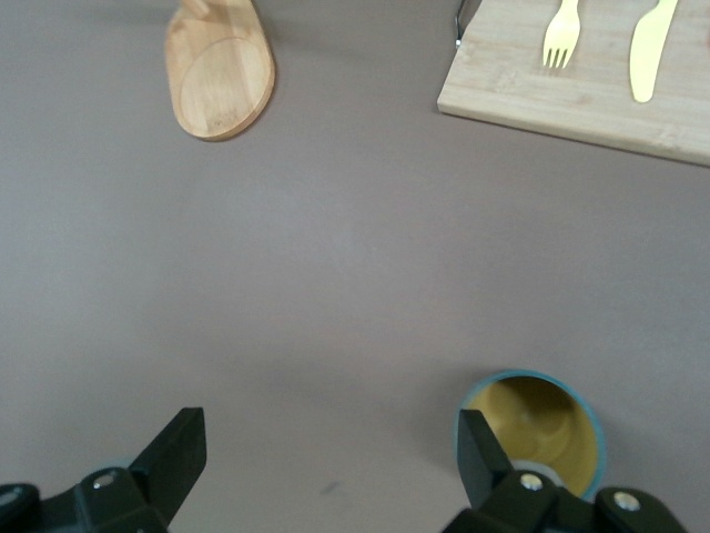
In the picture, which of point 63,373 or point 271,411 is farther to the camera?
point 63,373

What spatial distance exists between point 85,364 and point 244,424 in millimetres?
231

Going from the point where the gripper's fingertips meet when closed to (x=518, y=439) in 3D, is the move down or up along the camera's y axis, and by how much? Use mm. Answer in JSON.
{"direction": "down", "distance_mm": 69}

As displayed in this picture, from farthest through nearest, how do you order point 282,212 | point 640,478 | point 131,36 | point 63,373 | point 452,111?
point 131,36 > point 63,373 > point 282,212 > point 452,111 > point 640,478

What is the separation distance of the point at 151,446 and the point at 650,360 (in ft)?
1.106

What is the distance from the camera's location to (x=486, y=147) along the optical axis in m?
0.389

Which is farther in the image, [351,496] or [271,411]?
[271,411]

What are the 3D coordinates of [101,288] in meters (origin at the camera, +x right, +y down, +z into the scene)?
(-0.312, 0.020, 0.519)

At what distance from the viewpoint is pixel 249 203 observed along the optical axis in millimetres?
467

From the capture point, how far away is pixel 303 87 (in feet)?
1.548

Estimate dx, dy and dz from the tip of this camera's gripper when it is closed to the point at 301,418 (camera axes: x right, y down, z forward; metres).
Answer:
(-0.043, 0.074, 0.236)

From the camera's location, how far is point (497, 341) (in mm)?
354

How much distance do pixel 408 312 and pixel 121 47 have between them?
554 millimetres

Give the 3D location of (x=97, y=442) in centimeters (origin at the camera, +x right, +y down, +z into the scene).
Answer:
(-29.3, 19.1, 47.7)

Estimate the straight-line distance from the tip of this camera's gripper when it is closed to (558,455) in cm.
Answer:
22.5

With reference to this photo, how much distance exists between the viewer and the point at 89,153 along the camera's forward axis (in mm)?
574

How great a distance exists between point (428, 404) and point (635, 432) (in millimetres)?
152

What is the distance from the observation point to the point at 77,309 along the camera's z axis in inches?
20.74

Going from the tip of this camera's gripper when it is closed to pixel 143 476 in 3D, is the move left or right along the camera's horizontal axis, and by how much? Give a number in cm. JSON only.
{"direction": "left", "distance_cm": 4.7}

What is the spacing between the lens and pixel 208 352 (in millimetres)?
449

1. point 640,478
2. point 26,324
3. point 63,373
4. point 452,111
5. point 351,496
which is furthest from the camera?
point 26,324

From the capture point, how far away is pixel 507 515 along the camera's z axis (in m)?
0.093

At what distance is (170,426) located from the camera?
0.134 metres

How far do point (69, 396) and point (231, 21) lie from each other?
48.7 cm

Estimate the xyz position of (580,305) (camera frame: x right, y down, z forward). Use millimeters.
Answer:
(176, 27, 338)

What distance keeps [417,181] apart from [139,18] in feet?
1.594
